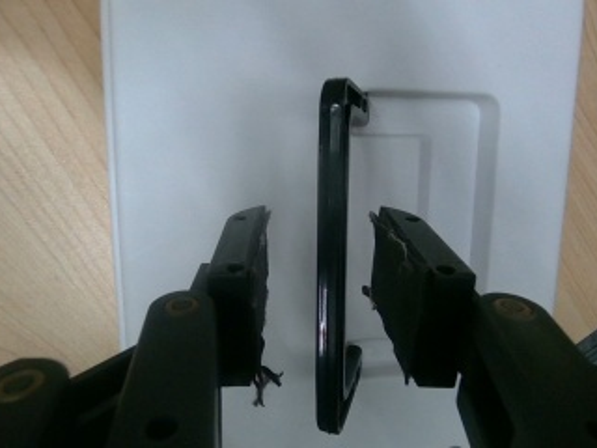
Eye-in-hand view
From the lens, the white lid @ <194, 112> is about 137 millimeters away.
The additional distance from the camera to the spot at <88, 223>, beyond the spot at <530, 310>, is 89 millimeters.
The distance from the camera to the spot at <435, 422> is 174 millimeters.
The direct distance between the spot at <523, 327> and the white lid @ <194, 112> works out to 114 millimeters.
